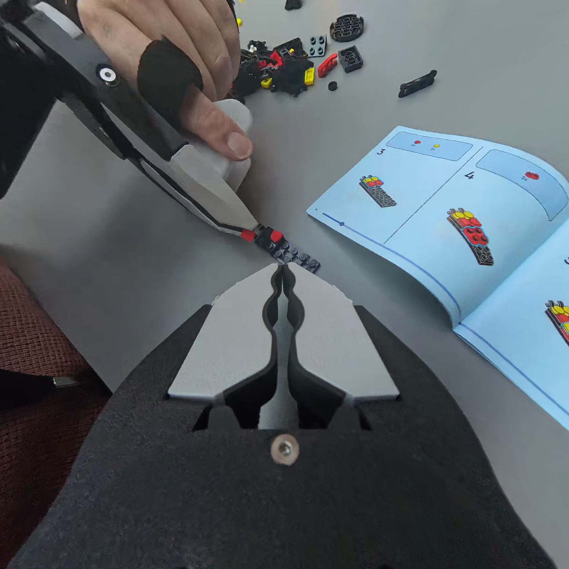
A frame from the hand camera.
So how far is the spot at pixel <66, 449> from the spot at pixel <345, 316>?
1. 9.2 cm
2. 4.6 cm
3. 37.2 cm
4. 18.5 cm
4
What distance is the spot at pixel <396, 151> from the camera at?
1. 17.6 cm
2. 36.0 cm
1
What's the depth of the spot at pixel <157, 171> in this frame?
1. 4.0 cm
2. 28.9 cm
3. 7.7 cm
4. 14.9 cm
4
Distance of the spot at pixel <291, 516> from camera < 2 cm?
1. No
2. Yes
1
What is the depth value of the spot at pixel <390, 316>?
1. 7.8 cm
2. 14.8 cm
2
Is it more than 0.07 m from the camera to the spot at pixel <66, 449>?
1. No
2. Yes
2
